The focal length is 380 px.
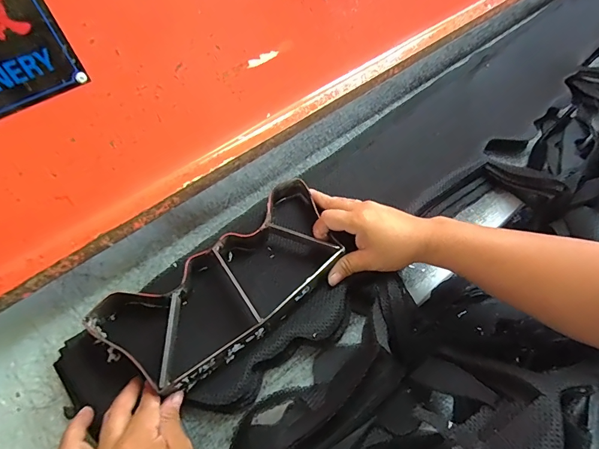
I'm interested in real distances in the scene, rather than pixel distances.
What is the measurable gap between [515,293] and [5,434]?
514 mm

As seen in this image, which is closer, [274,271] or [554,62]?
[274,271]

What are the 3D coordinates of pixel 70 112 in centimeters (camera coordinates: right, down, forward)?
(-19.6, -9.7, 34.3)

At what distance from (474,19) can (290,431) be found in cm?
69.6

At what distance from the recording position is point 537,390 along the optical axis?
304 mm

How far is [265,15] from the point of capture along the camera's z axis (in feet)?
1.312

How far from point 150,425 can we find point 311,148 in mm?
413

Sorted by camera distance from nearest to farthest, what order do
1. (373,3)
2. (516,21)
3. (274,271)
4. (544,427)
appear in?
(544,427)
(274,271)
(373,3)
(516,21)

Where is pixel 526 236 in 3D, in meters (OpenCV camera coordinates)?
(0.220, 0.012, 0.344)

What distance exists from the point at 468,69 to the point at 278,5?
413 mm

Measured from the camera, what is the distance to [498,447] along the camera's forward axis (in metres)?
0.295

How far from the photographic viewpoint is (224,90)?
42.8cm

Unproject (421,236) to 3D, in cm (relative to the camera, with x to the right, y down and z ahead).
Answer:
(12.8, 1.2, 37.9)

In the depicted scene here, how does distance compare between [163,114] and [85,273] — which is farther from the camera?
[85,273]

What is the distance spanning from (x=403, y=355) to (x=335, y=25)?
0.405 meters

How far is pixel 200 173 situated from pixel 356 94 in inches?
9.98

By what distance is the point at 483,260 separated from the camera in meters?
0.357

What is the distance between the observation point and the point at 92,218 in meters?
0.414

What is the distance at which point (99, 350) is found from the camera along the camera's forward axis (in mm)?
405

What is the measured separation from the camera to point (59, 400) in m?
0.407

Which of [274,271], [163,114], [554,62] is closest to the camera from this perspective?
[163,114]

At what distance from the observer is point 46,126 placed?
0.340 m
